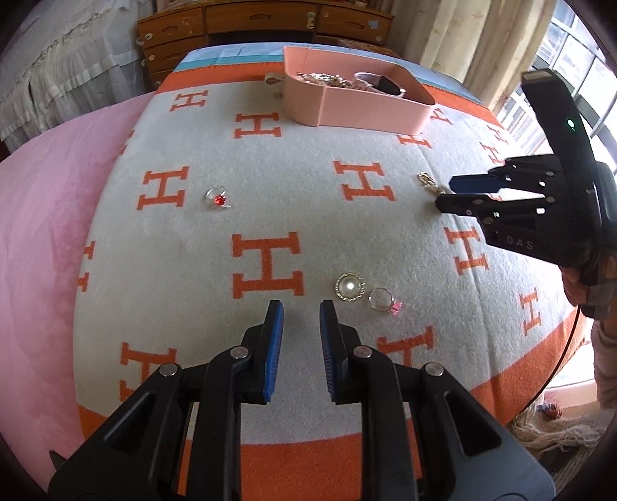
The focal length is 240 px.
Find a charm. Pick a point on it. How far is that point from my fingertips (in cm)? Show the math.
Where the fingertips would meet: at (302, 303), depth ~ 13.1 cm
Charm: at (350, 284), depth ~ 15.6 cm
Ahead = object depth - fingertip depth = 15.6 - 13.1 = 2.5 cm
Right of the fingertips ~ 3.2 cm
Down from the fingertips ~ -0.6 cm
Distance = sqrt(ahead**2 + right**2 + down**2) = sqrt(2.5**2 + 3.2**2 + (-0.6)**2) = 4.1 cm
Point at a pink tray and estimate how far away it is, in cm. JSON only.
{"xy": [313, 105], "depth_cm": 20.3}
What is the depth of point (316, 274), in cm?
15.7
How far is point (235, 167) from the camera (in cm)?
19.1
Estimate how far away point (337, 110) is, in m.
0.21
